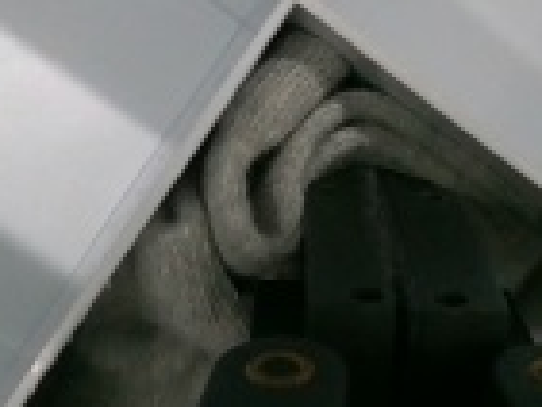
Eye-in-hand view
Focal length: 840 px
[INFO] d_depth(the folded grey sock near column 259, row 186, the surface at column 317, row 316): 3 cm
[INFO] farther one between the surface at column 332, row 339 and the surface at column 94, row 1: the surface at column 94, row 1
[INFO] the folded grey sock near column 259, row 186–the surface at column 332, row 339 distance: 3 cm
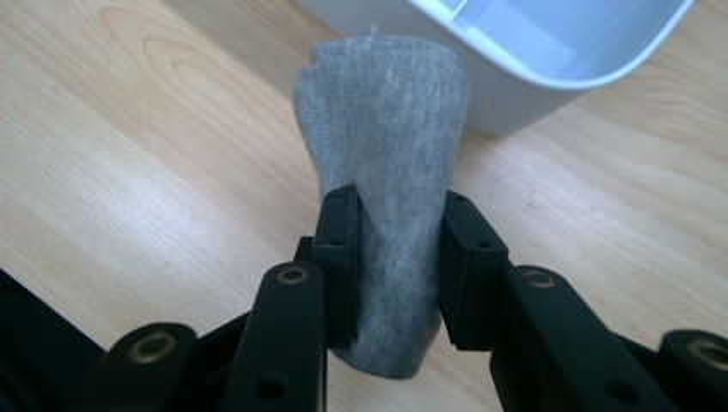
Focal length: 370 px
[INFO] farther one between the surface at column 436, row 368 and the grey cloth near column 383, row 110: the surface at column 436, row 368
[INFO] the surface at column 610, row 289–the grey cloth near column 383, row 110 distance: 18 cm
